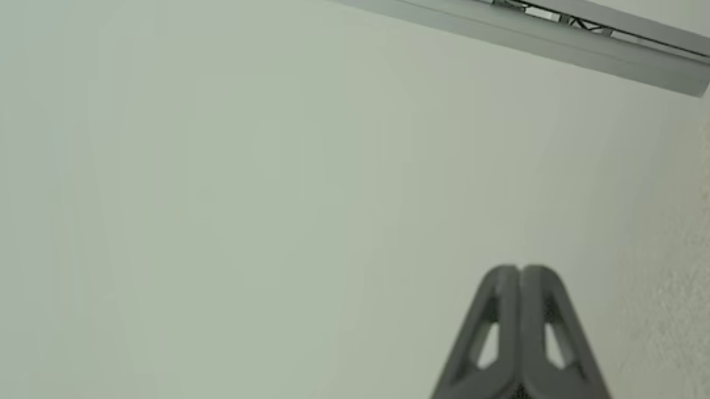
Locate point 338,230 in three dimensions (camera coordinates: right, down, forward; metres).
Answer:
(-0.018, 0.039, 0.828)

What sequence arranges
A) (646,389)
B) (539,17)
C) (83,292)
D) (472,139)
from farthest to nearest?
(83,292) > (472,139) > (539,17) > (646,389)

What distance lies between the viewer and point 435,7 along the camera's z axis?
2.154 feet

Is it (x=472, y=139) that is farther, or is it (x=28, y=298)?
(x=28, y=298)

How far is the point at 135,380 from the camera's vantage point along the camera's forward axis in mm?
1056

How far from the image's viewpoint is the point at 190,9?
0.717 metres

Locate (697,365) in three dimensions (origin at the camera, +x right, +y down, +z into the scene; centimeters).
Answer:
(15.9, 7.8, 27.0)

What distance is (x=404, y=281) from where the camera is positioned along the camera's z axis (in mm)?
853

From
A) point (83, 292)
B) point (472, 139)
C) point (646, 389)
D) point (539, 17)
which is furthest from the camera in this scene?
point (83, 292)

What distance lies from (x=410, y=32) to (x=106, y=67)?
330mm

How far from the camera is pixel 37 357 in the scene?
1063 mm

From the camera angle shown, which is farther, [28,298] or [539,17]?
[28,298]

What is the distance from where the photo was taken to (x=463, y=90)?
2.276ft

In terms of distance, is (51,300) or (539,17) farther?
(51,300)

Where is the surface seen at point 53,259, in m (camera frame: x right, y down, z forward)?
(-0.380, 0.081, 0.945)

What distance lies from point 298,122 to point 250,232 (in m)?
0.174

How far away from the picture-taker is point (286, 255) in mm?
868

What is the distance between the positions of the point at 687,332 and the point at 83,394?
1.018m

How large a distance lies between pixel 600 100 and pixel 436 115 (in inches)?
7.11

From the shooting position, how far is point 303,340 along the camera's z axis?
37.33 inches

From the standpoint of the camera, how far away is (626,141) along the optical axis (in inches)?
26.77

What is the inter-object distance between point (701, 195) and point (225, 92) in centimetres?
55.6

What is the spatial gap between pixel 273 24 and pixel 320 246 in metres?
0.279
